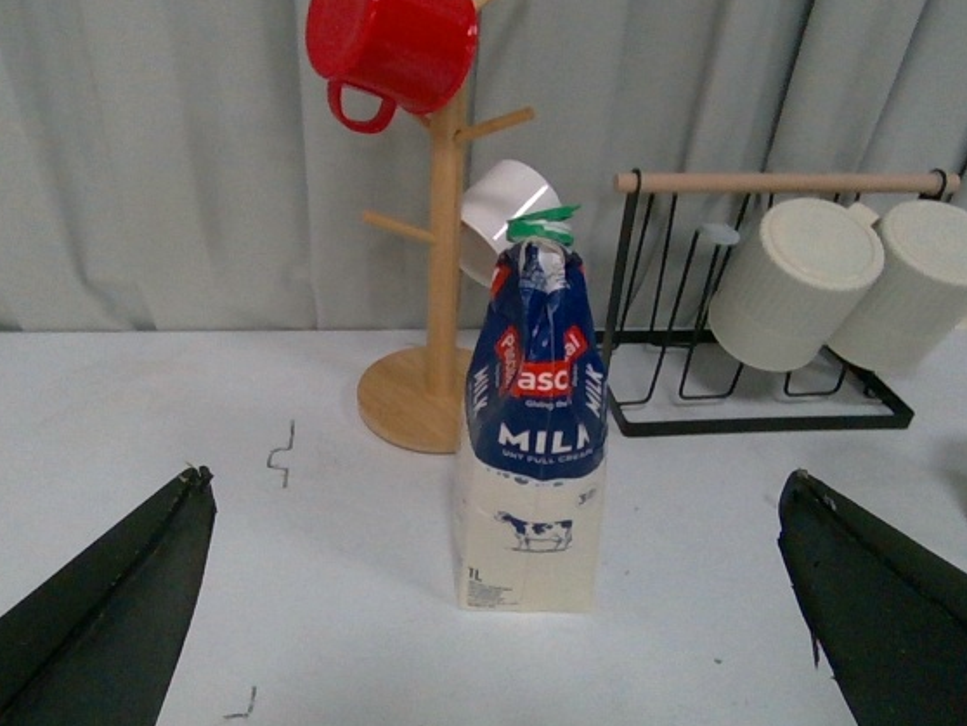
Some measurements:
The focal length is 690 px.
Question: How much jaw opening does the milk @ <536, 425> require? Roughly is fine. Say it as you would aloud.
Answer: seven centimetres

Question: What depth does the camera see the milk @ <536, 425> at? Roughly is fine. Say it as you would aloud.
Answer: thirty centimetres

